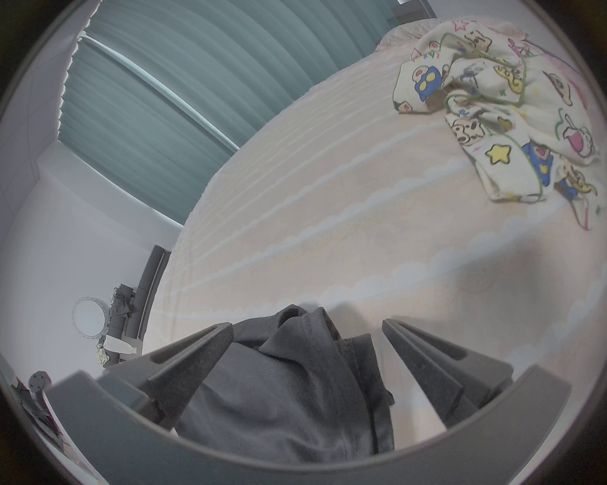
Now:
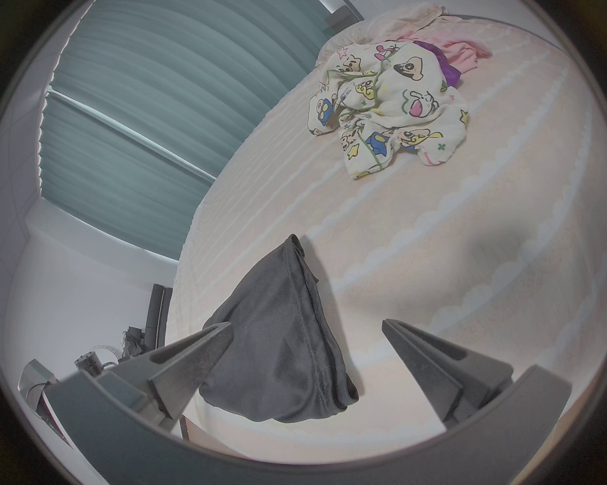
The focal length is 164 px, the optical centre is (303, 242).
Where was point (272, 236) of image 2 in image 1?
[313, 248]
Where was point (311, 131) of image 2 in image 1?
[396, 103]
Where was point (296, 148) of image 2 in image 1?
[363, 122]
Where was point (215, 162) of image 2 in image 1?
[242, 132]
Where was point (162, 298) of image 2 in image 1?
[160, 261]
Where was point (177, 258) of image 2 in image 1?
[183, 223]
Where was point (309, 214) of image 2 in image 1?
[401, 233]
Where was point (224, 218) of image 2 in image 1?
[240, 195]
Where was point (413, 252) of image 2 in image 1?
out of view
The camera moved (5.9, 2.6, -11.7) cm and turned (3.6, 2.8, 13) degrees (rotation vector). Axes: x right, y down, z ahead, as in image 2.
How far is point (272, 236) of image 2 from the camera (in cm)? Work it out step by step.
Match in image 1: (313, 248)
Lens distortion: small
Corrected for the turn = (313, 248) rotated by (-3.6, -2.8, -13) degrees = (307, 257)
Disparity in x = 307 - 272 = 35 px
Pixels from centre = 307 - 303 = 4 px
Depth = (focal length × move right - pixels from centre × move ahead) / disparity = (164 × 5.9 - 4 × (-11.7)) / 35 = (967.6 - (-46.8)) / 35 = 1014.4 / 35 = 29.0 cm
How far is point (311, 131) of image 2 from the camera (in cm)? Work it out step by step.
Match in image 1: (396, 103)
Lens distortion: too large to triangulate
Depth by eye ≈ 29.9 cm
